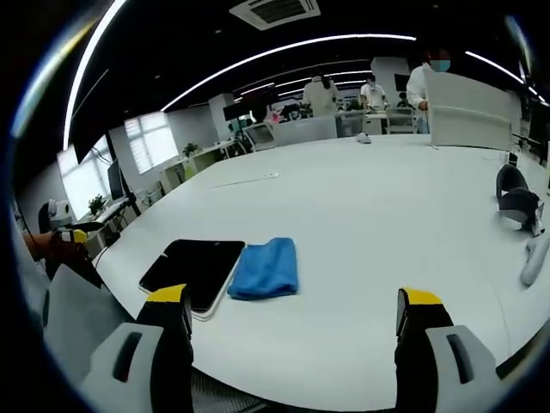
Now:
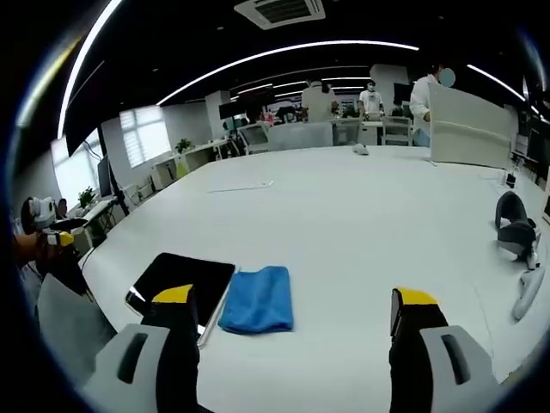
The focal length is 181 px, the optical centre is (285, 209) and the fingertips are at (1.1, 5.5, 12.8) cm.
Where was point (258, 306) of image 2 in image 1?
[265, 272]
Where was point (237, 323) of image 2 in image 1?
[245, 287]
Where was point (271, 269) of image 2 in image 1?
[277, 240]
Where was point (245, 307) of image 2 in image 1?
[252, 274]
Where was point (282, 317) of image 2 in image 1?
[287, 280]
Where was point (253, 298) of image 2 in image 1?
[259, 265]
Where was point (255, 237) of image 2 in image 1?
[263, 217]
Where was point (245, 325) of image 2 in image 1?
[252, 288]
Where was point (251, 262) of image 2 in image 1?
[259, 239]
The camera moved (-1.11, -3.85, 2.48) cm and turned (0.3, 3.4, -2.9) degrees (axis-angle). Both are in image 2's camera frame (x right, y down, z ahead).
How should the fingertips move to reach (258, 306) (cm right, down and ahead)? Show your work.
Same point in image 1: (265, 272)
Lens distortion: too large to triangulate
Estimated depth ≈ 20.7 cm
Right of the camera ≈ -3.5 cm
Down from the camera ≈ 12.5 cm
Offset = (right, down, depth) − fingertips = (-3.5, 12.5, 20.7) − (1.1, 5.5, 12.8) = (-4.6, 7.0, 7.9) cm
Would closing now pinch that exact spot? no
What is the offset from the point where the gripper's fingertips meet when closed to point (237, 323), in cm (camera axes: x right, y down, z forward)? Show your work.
Same point in image 1: (245, 287)
Lens distortion: too large to triangulate
Estimated depth ≈ 18.6 cm
Right of the camera ≈ -5.9 cm
Down from the camera ≈ 14.1 cm
Offset = (right, down, depth) − fingertips = (-5.9, 14.1, 18.6) − (1.1, 5.5, 12.8) = (-7.0, 8.6, 5.8) cm
Would closing now pinch that exact spot? no
